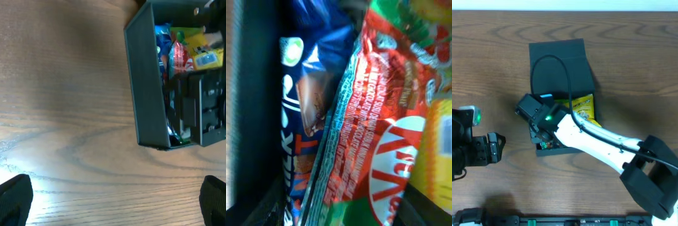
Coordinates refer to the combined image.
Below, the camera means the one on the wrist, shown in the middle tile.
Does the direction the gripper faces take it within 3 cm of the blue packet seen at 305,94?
Nope.
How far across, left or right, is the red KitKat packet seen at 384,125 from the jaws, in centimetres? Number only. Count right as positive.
1.7
